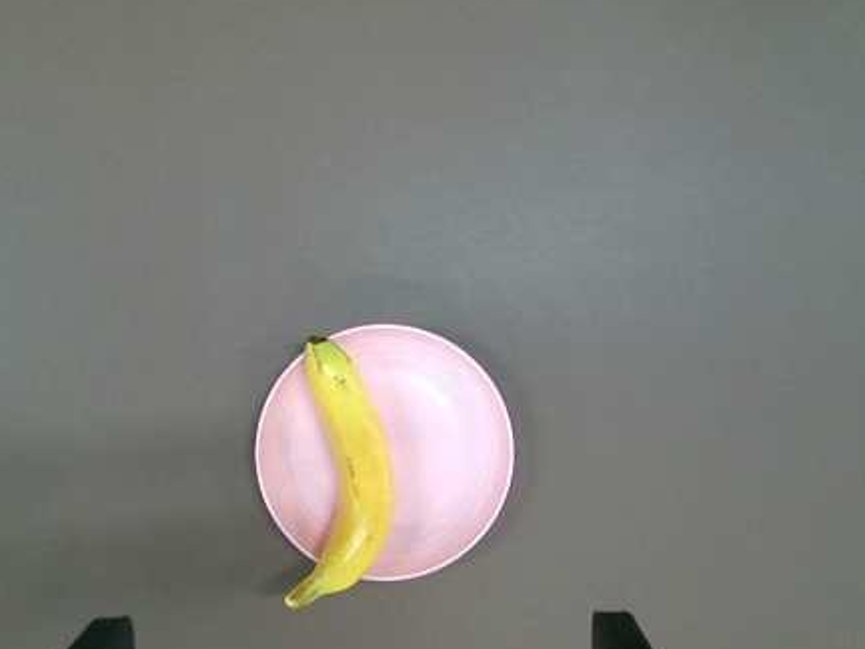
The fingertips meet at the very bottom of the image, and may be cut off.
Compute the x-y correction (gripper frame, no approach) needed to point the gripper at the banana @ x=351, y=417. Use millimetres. Shift 32 mm to the left and 40 mm down.
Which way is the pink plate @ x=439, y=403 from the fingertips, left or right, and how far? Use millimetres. 34 mm to the right.
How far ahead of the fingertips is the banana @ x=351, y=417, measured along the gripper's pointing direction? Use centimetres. Approx. 40.6 cm.
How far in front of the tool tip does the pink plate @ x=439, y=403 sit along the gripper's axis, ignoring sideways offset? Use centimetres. Estimated 44.2 cm.
